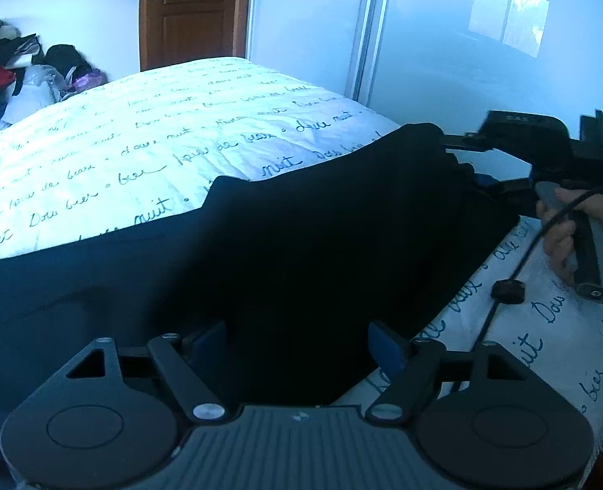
> The spot at (167, 287) — depth?
6.3 inches
> Estimate how far from the lens the wooden door seen at (188, 20) is.
69.3 inches
> Verify: the pale wardrobe wall seen at (486, 53) has smaller depth from the camera than the white bedspread seen at (148, 151). True or false?
false
> At what distance from the camera does the spot at (57, 220) appear?
8.0 inches
> Estimate the distance between the camera and the spot at (103, 262).
6.8 inches
